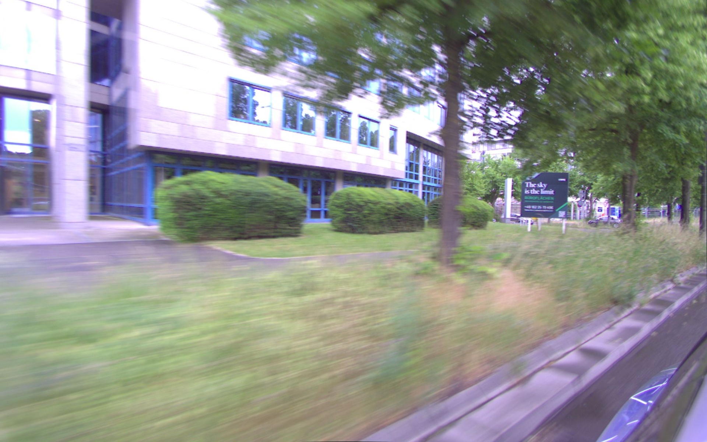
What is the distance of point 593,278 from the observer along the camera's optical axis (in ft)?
17.1

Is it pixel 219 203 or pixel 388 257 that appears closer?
pixel 388 257

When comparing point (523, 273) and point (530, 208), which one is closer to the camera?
point (523, 273)

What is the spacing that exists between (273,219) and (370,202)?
15.9ft

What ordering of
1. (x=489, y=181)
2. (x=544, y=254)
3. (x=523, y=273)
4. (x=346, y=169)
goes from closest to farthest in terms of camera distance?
1. (x=523, y=273)
2. (x=544, y=254)
3. (x=346, y=169)
4. (x=489, y=181)

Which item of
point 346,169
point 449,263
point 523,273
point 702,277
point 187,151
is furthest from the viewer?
point 346,169

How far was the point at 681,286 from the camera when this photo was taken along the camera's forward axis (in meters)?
7.31

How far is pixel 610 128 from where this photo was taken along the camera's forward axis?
39.4 ft

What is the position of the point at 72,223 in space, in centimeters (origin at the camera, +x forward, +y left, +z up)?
(1324, 1002, -21)

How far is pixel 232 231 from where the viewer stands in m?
11.5

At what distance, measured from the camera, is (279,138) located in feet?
61.6

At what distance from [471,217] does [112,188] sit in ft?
72.6

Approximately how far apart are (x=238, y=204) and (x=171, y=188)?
201 centimetres

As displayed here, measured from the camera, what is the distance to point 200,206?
10.7m

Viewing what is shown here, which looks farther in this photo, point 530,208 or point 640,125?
point 530,208

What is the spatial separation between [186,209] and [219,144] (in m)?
6.89

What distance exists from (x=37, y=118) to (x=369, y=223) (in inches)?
1019

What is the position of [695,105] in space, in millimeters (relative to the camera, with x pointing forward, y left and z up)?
(9283, -8792, 2710)

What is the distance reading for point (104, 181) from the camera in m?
23.6

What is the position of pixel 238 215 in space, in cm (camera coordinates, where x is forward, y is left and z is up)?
(1146, 348, 4)

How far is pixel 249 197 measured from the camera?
1163 centimetres

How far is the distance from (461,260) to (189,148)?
46.7 ft

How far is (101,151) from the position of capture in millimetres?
23465
